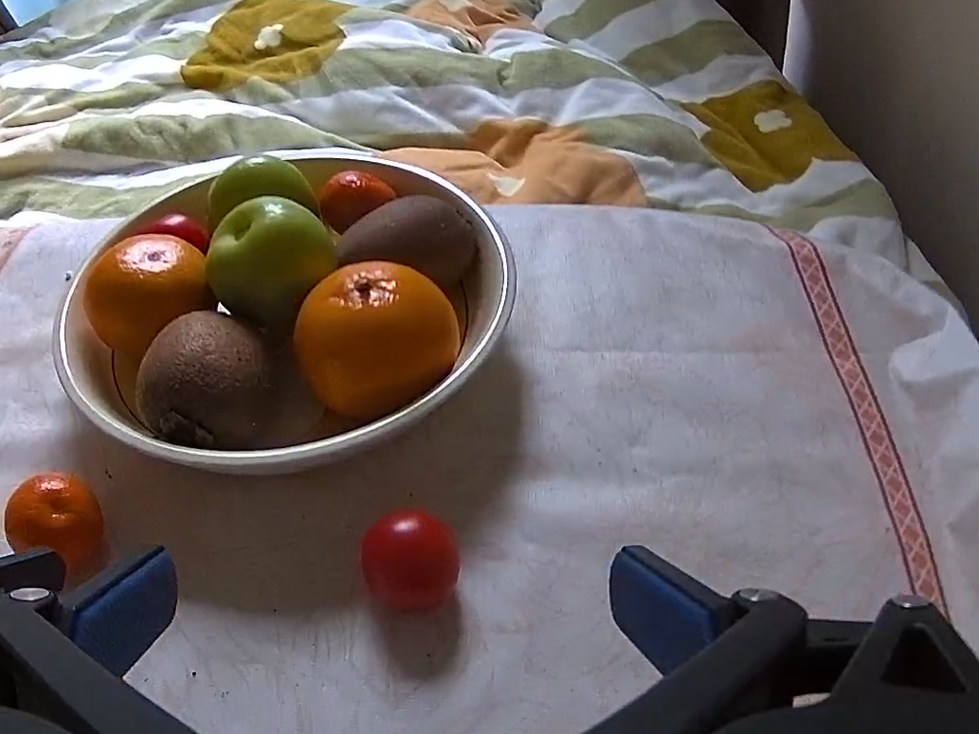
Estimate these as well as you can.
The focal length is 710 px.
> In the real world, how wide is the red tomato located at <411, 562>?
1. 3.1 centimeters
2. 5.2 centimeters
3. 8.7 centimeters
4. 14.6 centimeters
1. 3.1 centimeters
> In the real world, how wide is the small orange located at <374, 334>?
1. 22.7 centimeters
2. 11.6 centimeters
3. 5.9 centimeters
3. 5.9 centimeters
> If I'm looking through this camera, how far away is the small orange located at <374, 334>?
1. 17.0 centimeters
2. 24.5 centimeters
2. 24.5 centimeters
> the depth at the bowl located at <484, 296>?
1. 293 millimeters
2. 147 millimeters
1. 293 millimeters
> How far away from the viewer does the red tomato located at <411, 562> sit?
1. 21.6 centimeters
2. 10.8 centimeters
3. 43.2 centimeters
1. 21.6 centimeters
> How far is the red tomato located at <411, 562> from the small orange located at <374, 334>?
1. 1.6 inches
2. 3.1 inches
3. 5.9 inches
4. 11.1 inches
2. 3.1 inches
